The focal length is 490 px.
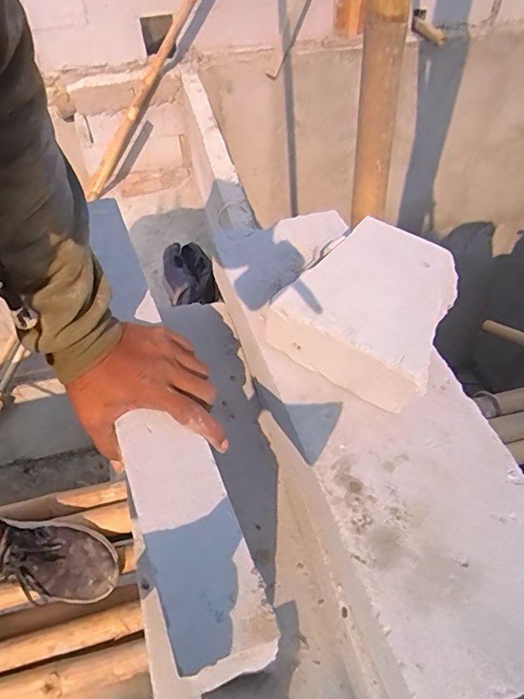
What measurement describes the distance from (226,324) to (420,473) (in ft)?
1.342

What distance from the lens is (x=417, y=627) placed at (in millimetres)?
393

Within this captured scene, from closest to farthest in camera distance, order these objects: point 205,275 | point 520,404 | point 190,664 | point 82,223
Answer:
1. point 190,664
2. point 82,223
3. point 520,404
4. point 205,275

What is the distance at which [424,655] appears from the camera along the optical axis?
382 mm

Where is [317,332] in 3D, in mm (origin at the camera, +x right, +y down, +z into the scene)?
(56, -17, 497)

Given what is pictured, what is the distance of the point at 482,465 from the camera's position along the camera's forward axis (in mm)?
489

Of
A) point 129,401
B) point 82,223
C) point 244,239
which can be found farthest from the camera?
point 244,239

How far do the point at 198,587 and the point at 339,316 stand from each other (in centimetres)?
28.4

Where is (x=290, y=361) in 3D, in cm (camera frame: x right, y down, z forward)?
(3.2, 1.3, 55.3)

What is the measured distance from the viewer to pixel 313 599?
53.9 centimetres

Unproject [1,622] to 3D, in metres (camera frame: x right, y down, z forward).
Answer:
(-0.447, 0.468, 0.838)

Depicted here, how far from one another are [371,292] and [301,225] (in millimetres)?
219

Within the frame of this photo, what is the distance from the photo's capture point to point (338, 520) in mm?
450

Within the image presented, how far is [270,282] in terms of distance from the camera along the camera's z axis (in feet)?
2.076

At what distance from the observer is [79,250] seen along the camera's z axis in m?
0.385

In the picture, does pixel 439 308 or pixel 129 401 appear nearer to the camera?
pixel 129 401

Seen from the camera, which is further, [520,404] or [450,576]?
[520,404]

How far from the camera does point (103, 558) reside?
0.829 m

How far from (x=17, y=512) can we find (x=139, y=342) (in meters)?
0.610

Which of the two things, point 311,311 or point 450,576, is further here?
point 311,311

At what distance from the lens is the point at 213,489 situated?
1.355 ft

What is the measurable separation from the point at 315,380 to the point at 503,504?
0.219m

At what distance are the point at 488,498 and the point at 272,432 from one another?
10.97 inches
